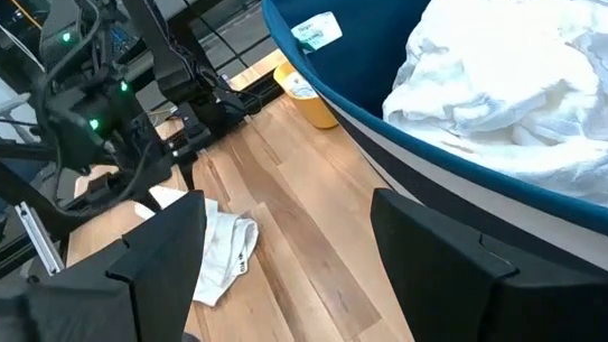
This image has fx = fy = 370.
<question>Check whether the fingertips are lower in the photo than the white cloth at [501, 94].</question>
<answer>Yes.</answer>
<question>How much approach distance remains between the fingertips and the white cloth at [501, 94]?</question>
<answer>0.156 m in the pointing direction.</answer>
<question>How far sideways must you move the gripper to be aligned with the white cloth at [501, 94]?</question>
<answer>I'd say 0.160 m to the right.</answer>
